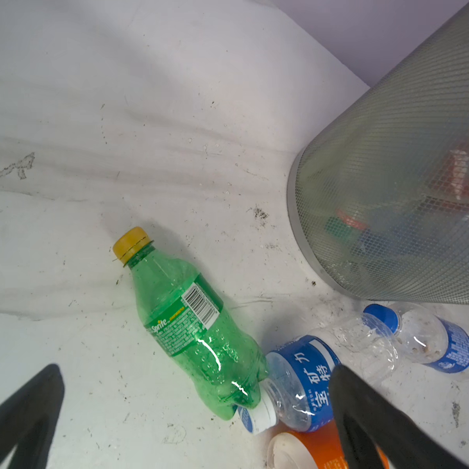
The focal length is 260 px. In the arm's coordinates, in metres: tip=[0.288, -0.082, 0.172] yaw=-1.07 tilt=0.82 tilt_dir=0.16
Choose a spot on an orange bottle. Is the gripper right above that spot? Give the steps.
Orange bottle: pixel (305, 452)
Where the gripper would land: (135, 344)
Gap right in the image ≈ 0.131 m
Gap up in the image ≈ -0.076 m
Image right, in the arm's axes = (cos(yaw), sin(yaw)) = (cos(-1.07), sin(-1.07)) = (0.480, -0.877)
Image up, in the arm's axes = (-sin(yaw), cos(yaw)) = (0.877, 0.480)
Move = gap right × image right + gap up × image up = 0.131 × (0.480, -0.877) + (-0.076) × (0.877, 0.480) = (-0.004, -0.151) m
Target = tip + move = (0.288, -0.082) + (-0.004, -0.151) = (0.284, -0.233) m
Distance to move = √((-0.004)² + (-0.151)²) = 0.151 m
Lined up (within 0.02 m)? 0.151 ≥ 0.02, so no
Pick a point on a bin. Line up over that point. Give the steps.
Bin: pixel (439, 183)
Where the gripper would land: (135, 344)
Gap right in the image ≈ 0.173 m
Gap up in the image ≈ 0.101 m
Image right, in the arm's axes = (cos(yaw), sin(yaw)) = (cos(-1.07), sin(-1.07)) = (0.480, -0.877)
Image up, in the arm's axes = (-sin(yaw), cos(yaw)) = (0.877, 0.480)
Move = gap right × image right + gap up × image up = 0.173 × (0.480, -0.877) + 0.101 × (0.877, 0.480) = (0.172, -0.103) m
Target = tip + move = (0.288, -0.082) + (0.172, -0.103) = (0.460, -0.185) m
Distance to move = √(0.172² + (-0.103)²) = 0.200 m
Lined up before moving (within 0.02 m)? 0.200 ≥ 0.02, so no
